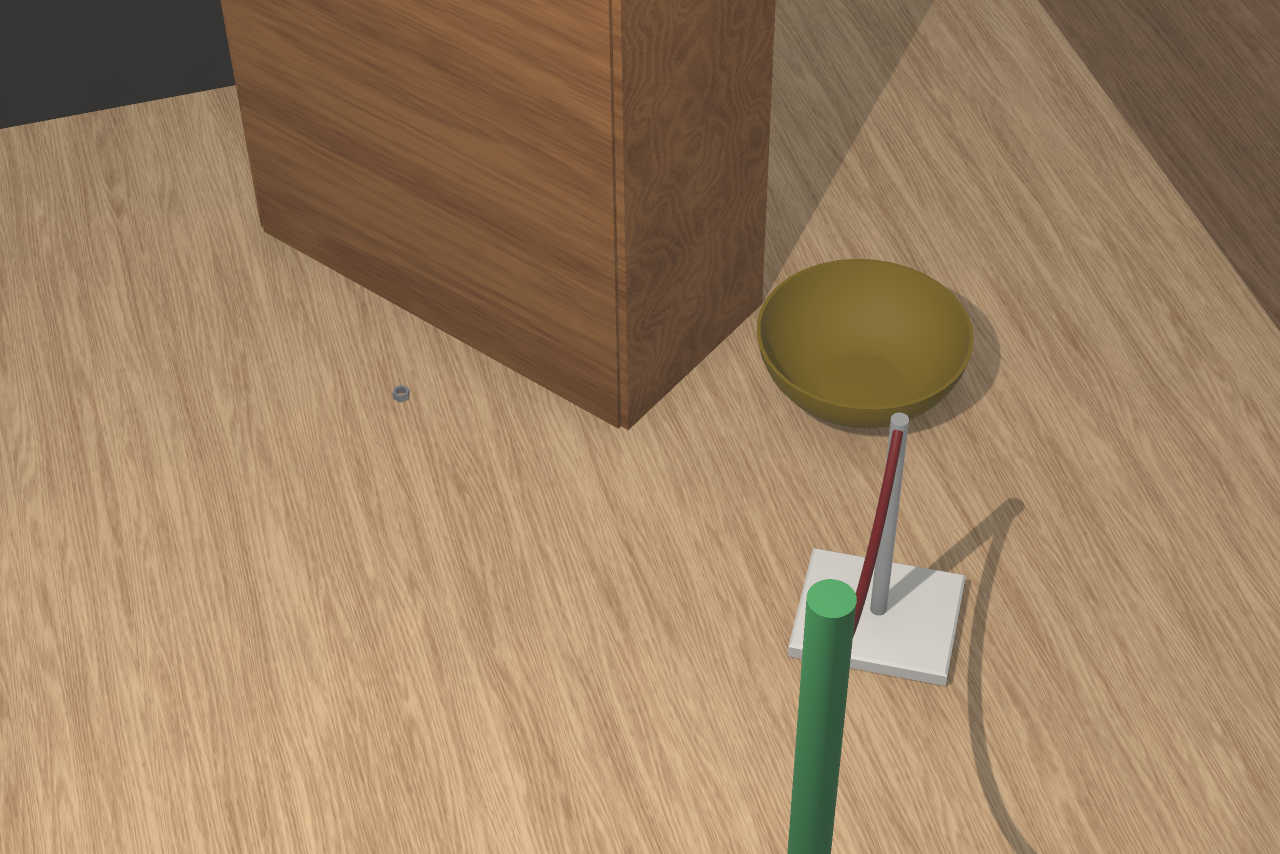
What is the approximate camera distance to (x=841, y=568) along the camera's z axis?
1.668 m

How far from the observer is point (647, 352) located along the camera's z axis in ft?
5.760

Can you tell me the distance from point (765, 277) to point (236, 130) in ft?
1.760

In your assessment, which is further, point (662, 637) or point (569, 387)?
point (569, 387)

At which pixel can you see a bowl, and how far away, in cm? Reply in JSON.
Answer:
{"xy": [864, 341], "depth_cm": 185.2}

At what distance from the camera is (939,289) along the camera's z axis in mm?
1816

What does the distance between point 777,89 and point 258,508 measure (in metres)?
0.691

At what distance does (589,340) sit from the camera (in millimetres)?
1742

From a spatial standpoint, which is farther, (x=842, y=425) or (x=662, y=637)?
(x=842, y=425)

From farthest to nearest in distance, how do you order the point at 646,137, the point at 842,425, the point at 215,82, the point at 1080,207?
the point at 215,82 → the point at 1080,207 → the point at 842,425 → the point at 646,137

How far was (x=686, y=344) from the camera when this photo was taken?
1808mm

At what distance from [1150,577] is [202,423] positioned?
77.5 centimetres

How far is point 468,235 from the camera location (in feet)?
5.781

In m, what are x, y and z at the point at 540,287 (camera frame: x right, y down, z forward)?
(-0.080, -0.112, 1.741)

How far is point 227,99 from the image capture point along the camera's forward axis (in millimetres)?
2098

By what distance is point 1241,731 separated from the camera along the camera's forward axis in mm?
1579

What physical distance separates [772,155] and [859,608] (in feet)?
2.490

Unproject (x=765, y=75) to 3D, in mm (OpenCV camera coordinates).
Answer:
(98, -275, 1706)
